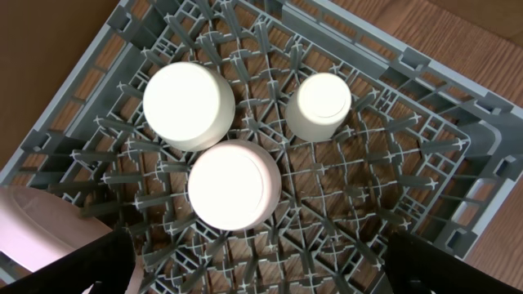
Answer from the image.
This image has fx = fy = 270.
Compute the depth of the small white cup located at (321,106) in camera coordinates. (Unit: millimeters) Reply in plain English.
The small white cup located at (321,106) sits 278 mm from the camera.
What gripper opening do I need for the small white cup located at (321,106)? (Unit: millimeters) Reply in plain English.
Side to side, the width of the small white cup located at (321,106) is about 59 mm.
